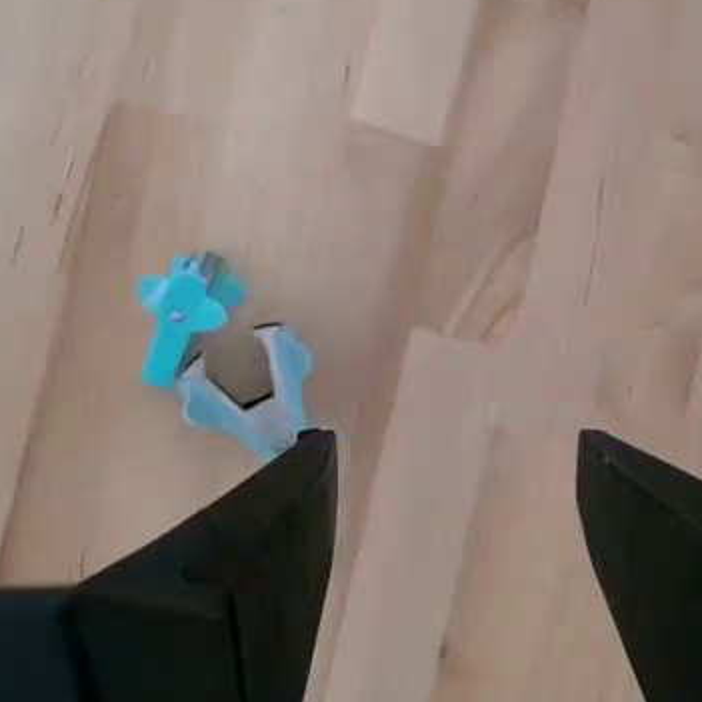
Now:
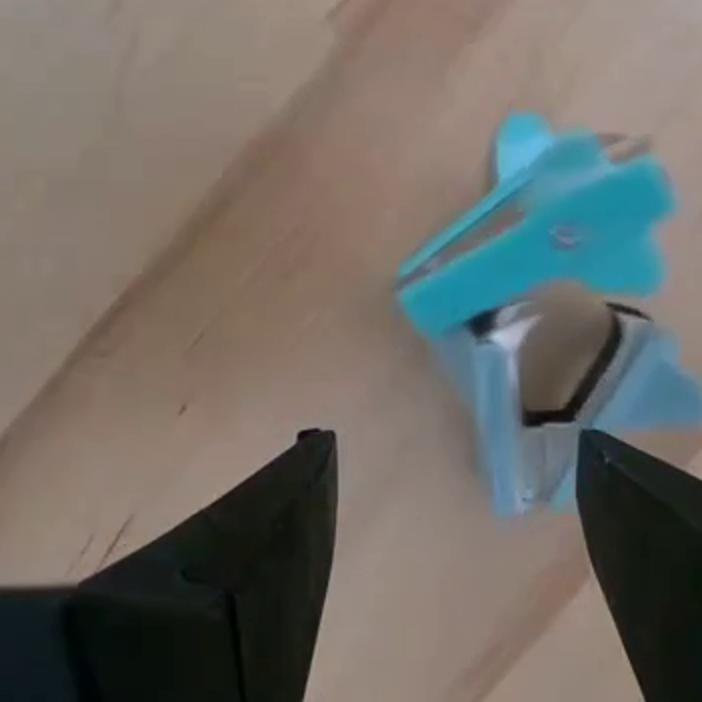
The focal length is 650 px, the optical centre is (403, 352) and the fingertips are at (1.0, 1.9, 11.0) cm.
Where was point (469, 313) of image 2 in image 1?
[173, 368]
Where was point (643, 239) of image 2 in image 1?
[206, 300]
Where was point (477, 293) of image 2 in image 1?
[168, 358]
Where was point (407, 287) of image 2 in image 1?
[142, 370]
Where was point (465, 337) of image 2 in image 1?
[175, 380]
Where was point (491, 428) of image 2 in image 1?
[210, 419]
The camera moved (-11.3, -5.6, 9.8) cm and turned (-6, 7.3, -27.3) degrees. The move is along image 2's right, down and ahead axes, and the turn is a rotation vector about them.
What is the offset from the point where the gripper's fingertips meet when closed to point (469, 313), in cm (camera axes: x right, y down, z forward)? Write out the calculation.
Same point in image 1: (173, 368)
Lens distortion: small
Without the rotation = (173, 368) rotated by (6, -7.3, 27.3) degrees = (111, 166)
Shift in x = 111 - 469 = -358 px
Pixels from centre = 111 - 403 = -292 px
Depth = (focal length * move right - pixels from centre * move ahead) / shift = (650 * (-11.3) - (-292) * 9.8) / (-358) = (-7345 - (-2861.6)) / (-358) = -4483.4 / (-358) = 12.5 cm
Right of the camera = (x - centre x) * depth / focal length = (469 - 403) * 12.5 / 650 = 1.3 cm
Down from the camera = (y - centre y) * depth / focal length = (313 - 352) * 12.5 / 650 = -0.8 cm
Offset = (right, down, depth) - fingertips = (1.3, -0.8, 12.5) - (1.0, 1.9, 11.0) = (0.3, -2.7, 1.5) cm
If I closed now, would that point be between the fingertips? no
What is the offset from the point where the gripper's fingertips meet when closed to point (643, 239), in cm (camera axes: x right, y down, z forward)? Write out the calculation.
Same point in image 1: (206, 300)
Lens distortion: small
Without the rotation = (206, 300) rotated by (6, -7.3, 27.3) degrees = (176, 118)
Shift in x = 176 - 643 = -467 px
Pixels from centre = 176 - 403 = -227 px
Depth = (focal length * move right - pixels from centre * move ahead) / shift = (650 * (-11.3) - (-227) * 9.8) / (-467) = (-7345 - (-2224.6)) / (-467) = -5120.4 / (-467) = 11.0 cm
Right of the camera = (x - centre x) * depth / focal length = (643 - 403) * 11.0 / 650 = 4.1 cm
Down from the camera = (y - centre y) * depth / focal length = (239 - 352) * 11.0 / 650 = -1.9 cm
Offset = (right, down, depth) - fingertips = (4.1, -1.9, 11.0) - (1.0, 1.9, 11.0) = (3.1, -3.8, 0.0) cm
If I closed now, would that point be between the fingertips? no
